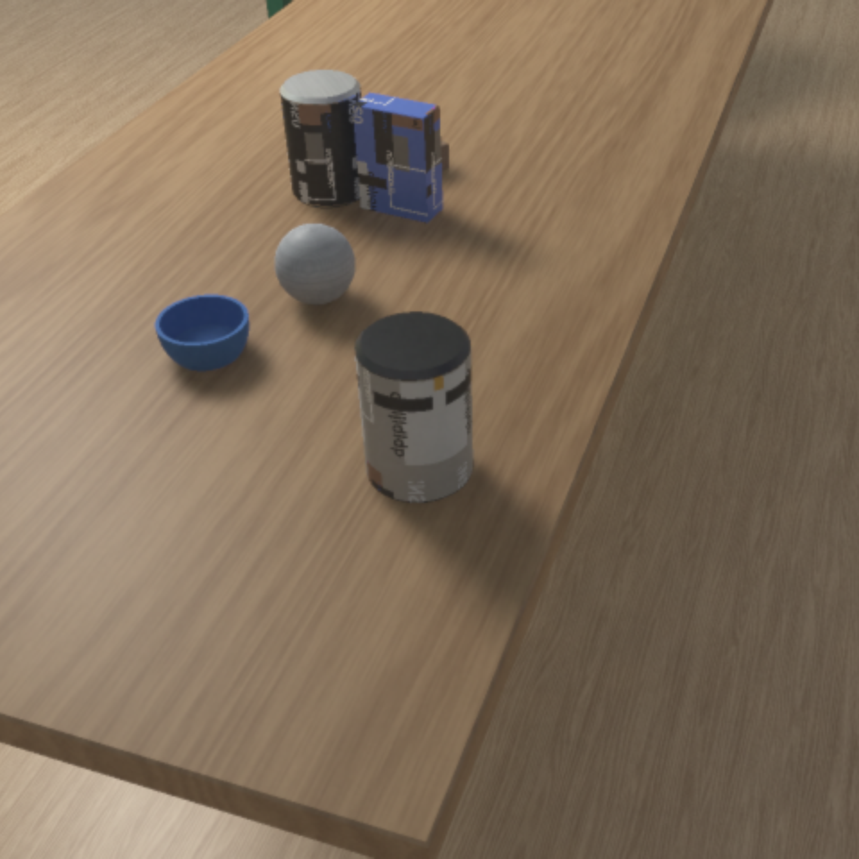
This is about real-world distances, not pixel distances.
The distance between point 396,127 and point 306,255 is 18.0 cm.
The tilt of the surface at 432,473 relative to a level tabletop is 90 deg.
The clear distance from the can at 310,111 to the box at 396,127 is 0.7 cm.
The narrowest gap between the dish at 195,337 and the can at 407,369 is 15.5 cm.
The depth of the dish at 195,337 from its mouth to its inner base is 2.3 cm.
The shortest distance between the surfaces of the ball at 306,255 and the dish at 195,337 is 4.2 cm.
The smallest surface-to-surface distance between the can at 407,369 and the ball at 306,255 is 17.2 cm.
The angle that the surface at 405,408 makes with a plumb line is 0 deg.
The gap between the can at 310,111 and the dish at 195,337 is 20.6 cm.
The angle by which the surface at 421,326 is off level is 0 deg.
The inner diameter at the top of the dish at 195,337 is 6.5 cm.
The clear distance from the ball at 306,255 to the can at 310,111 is 12.3 cm.
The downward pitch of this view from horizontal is 39 deg.
